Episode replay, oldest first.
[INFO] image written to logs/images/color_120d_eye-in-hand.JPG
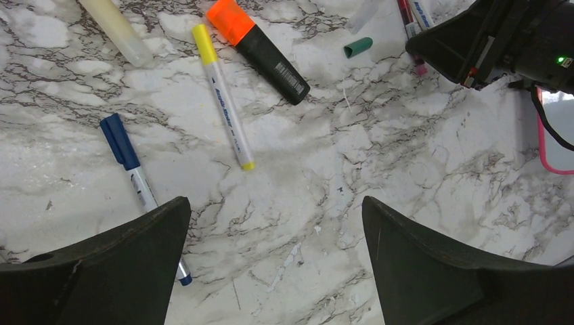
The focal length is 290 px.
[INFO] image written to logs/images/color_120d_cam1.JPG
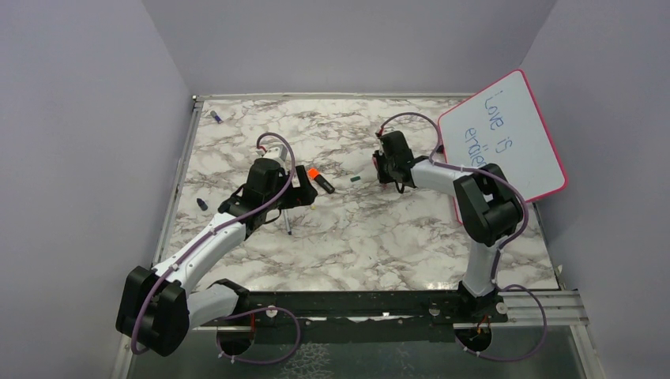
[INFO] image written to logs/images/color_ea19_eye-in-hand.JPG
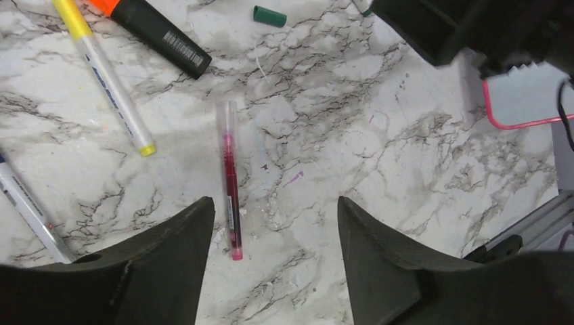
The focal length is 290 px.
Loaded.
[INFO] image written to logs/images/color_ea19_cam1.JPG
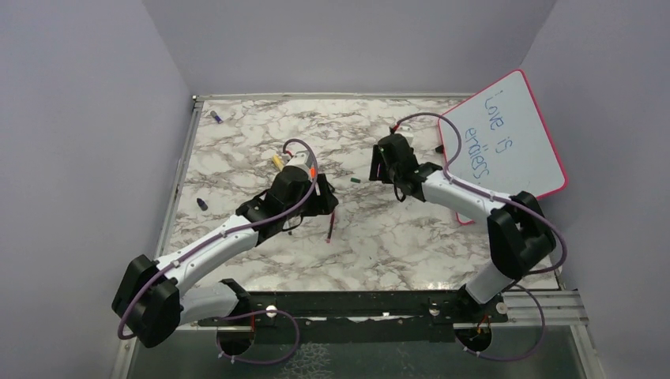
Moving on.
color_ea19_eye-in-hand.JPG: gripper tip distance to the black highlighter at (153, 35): 6.6 in.
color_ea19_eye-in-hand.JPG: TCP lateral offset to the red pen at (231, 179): Left: 1.7 in.
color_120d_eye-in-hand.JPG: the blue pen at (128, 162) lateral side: Left.
